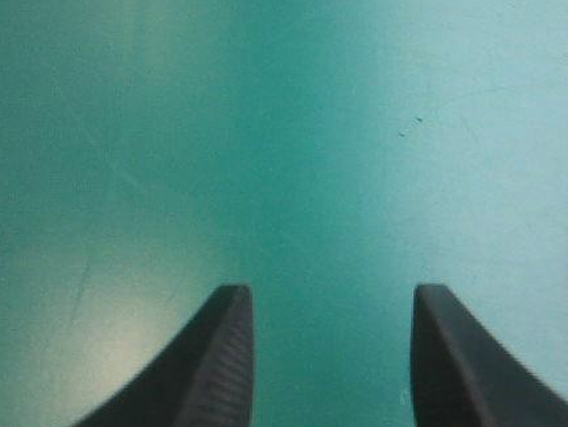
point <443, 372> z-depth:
0.094 metres
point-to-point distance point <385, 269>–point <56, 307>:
0.184 metres
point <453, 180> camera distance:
0.351 metres
